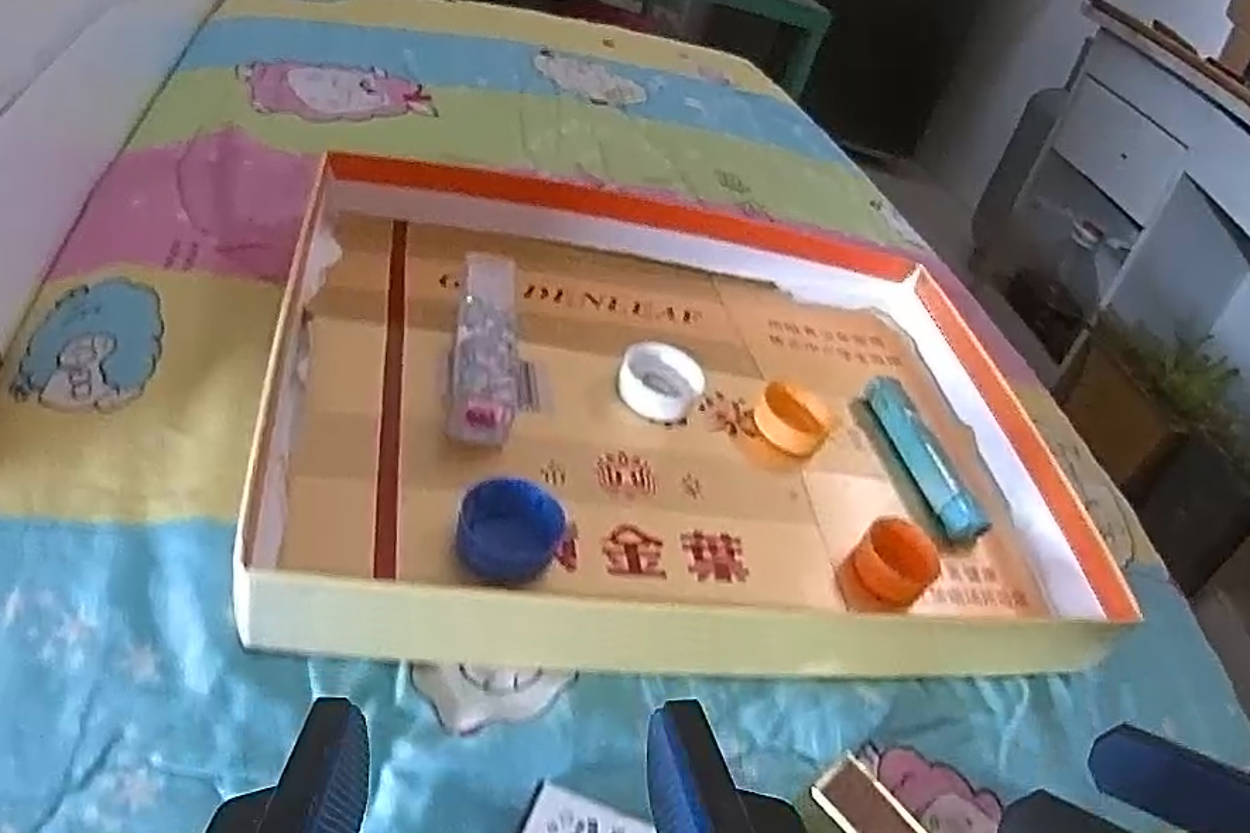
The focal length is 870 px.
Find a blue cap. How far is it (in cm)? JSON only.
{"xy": [509, 527], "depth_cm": 24.9}
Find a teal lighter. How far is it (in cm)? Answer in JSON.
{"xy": [921, 456], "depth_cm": 32.0}
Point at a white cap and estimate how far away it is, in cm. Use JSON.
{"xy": [663, 381], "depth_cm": 32.0}
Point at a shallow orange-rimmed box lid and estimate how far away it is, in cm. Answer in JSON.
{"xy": [673, 228], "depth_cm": 38.3}
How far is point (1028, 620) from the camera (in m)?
0.240
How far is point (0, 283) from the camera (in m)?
0.267
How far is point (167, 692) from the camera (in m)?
0.200
